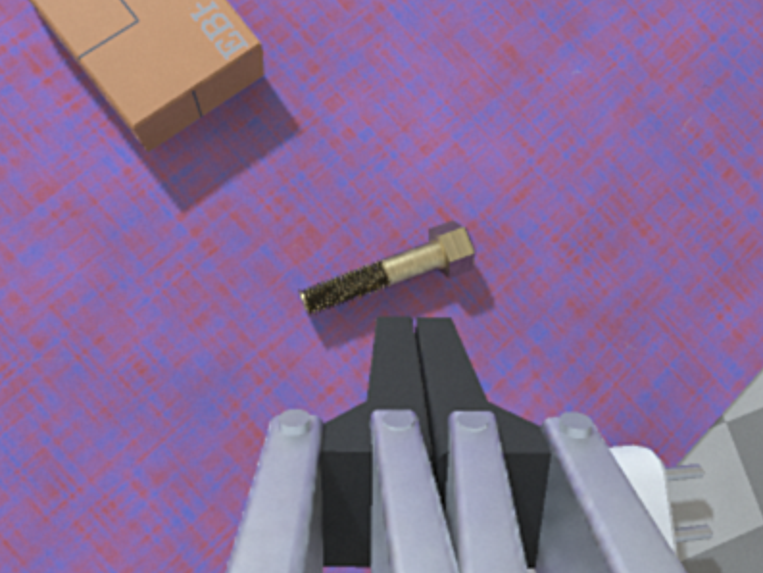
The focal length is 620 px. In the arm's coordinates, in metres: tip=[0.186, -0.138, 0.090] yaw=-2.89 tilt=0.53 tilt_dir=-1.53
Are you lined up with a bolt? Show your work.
Bolt: pixel (398, 268)
Where the gripper would land: (370, 366)
Error right in the image ≈ 0.007 m
Error up in the image ≈ 0.031 m
Image right, in the arm's axes = (cos(yaw), sin(yaw)) = (cos(-2.89), sin(-2.89)) = (-0.969, -0.249)
Image up, in the arm's axes = (-sin(yaw), cos(yaw)) = (0.249, -0.969)
Move = error right * image right + error up * image up = 0.007 * (-0.969, -0.249) + 0.031 * (0.249, -0.969) = (0.001, -0.032) m
New position = tip + move = (0.186, -0.138) + (0.001, -0.032) = (0.187, -0.170) m
Length of the move = sqrt(0.001^2 + (-0.032)^2) = 0.032 m
Lined up (within 0.02 m)? 0.032 >= 0.02, so no
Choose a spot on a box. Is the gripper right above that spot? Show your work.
Box: pixel (139, 18)
Where the gripper would land: (370, 366)
Error right in the image ≈ -0.075 m
Error up in the image ≈ 0.105 m
Image right, in the arm's axes = (cos(yaw), sin(yaw)) = (cos(-2.89), sin(-2.89)) = (-0.969, -0.249)
Image up, in the arm's axes = (-sin(yaw), cos(yaw)) = (0.249, -0.969)
Move = error right * image right + error up * image up = -0.075 * (-0.969, -0.249) + 0.105 * (0.249, -0.969) = (0.099, -0.083) m
New position = tip + move = (0.186, -0.138) + (0.099, -0.083) = (0.285, -0.221) m
Length of the move = sqrt(0.099^2 + (-0.083)^2) = 0.129 m
Lined up (within 0.02 m)? 0.129 >= 0.02, so no
